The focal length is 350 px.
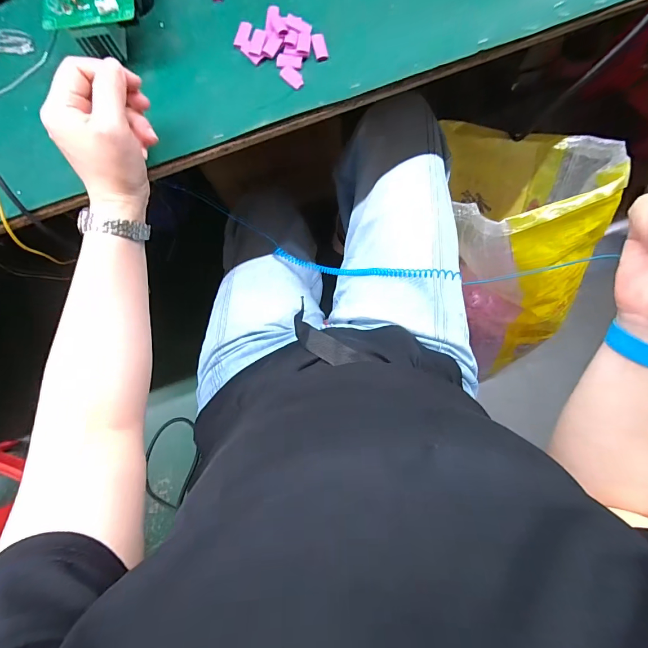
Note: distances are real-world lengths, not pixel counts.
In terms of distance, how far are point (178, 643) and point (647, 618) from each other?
0.19 metres

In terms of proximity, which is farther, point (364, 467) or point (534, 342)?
point (534, 342)

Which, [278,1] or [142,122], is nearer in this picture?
[142,122]

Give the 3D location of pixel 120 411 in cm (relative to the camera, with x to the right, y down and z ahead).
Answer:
(-17.5, 7.5, 29.8)

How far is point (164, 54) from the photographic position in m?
0.35

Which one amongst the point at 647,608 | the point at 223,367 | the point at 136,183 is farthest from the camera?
the point at 223,367

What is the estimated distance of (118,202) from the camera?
28.7cm

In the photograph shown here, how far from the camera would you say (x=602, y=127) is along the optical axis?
1090 millimetres

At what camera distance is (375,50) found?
0.34 metres

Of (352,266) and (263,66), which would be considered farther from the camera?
(352,266)

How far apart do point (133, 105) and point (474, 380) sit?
0.48 meters

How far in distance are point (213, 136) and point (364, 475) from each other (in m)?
0.33

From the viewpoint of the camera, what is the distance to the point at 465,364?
46.1 centimetres

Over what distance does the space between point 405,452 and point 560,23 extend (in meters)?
0.44

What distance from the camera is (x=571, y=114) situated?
3.670 feet

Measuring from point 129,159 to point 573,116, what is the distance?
4.543 ft

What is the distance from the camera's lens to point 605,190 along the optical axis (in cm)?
41.8

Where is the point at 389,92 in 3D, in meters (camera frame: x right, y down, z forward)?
(0.065, -0.233, 0.349)

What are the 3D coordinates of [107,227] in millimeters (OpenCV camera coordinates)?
(-181, -81, 291)

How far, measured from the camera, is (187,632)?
13.8cm

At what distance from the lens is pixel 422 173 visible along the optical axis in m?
0.45

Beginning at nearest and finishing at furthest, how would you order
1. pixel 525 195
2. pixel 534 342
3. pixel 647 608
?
pixel 647 608, pixel 525 195, pixel 534 342
